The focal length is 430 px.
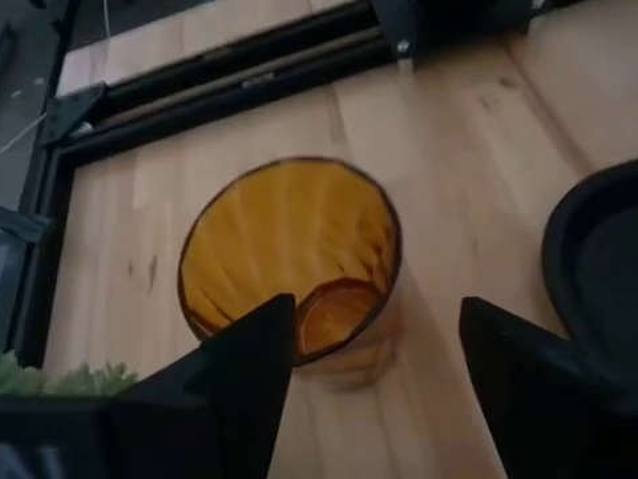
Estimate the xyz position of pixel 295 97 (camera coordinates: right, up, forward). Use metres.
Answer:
(-0.019, 0.121, 0.373)

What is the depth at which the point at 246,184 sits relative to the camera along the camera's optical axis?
0.190 m

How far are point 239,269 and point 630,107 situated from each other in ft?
0.919

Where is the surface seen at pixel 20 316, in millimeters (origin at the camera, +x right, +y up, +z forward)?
(-212, -55, 318)

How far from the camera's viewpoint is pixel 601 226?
242 mm

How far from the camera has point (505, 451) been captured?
0.083 meters

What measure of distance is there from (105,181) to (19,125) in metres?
2.173

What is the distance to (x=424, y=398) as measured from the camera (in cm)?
22.9

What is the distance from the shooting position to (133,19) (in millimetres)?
2341

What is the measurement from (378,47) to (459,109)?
88 millimetres

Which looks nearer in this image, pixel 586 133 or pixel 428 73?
pixel 586 133

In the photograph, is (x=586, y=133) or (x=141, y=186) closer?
(x=586, y=133)

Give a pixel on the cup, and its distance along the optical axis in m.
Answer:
(289, 260), 0.223 m

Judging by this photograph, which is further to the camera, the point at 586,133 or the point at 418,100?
the point at 418,100

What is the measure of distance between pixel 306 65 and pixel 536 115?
0.611 ft

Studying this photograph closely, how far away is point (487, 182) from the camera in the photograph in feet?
0.924

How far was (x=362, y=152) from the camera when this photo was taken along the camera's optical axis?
1.062ft

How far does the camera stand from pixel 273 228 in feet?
0.681
